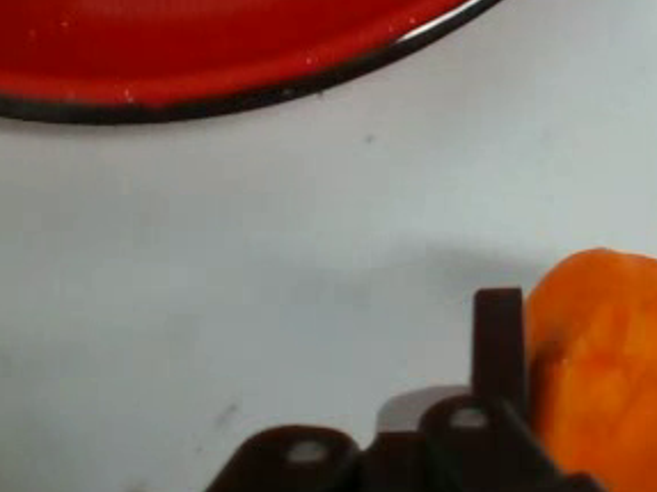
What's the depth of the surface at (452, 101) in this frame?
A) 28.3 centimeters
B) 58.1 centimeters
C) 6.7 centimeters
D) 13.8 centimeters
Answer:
A)
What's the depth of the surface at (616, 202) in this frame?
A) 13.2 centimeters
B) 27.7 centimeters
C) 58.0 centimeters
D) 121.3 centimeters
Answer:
B)
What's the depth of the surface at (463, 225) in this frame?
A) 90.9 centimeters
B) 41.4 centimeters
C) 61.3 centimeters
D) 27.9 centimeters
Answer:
D)
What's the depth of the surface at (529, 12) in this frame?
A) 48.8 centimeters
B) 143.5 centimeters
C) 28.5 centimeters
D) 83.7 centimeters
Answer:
C)
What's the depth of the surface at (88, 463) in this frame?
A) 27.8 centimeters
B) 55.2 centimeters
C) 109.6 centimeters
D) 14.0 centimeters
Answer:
A)
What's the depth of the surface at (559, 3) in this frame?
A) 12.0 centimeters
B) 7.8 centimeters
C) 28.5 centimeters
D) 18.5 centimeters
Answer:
C)
